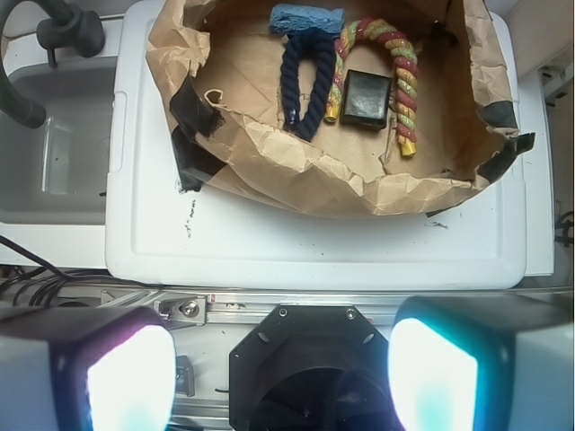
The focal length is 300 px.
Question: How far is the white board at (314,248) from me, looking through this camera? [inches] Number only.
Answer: 11.5

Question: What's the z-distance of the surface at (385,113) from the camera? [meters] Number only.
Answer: 0.278

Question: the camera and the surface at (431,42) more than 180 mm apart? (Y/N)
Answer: Y

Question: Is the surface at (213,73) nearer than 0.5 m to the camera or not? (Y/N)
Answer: Y

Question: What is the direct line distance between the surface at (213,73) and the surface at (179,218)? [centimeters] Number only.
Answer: 15.1

